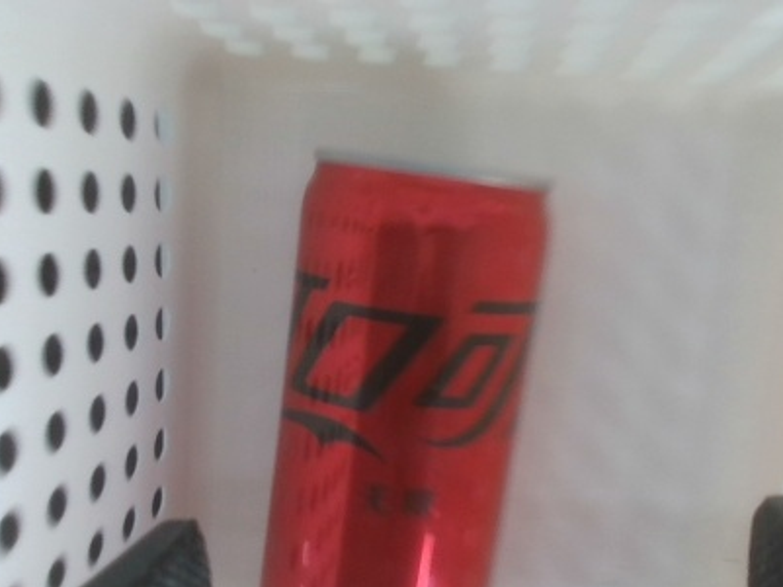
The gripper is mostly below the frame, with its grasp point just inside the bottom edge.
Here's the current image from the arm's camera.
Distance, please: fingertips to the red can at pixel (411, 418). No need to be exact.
Looks like 8 centimetres.
